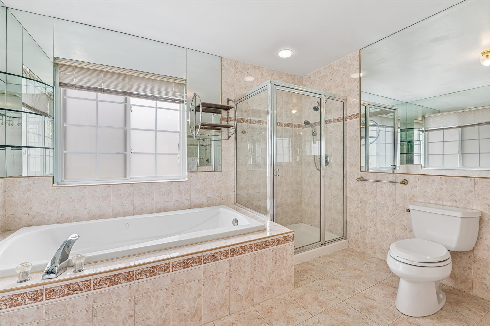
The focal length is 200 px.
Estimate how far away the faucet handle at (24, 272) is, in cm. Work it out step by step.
Opposite edges: (23, 262), (23, 282)
Actual span ≈ 10.0 cm
Span in pixels = 282 − 262 = 20 px
Depth = focal length × actual span / span in pixels = 200 × 10.0 / 20 = 100.0 cm
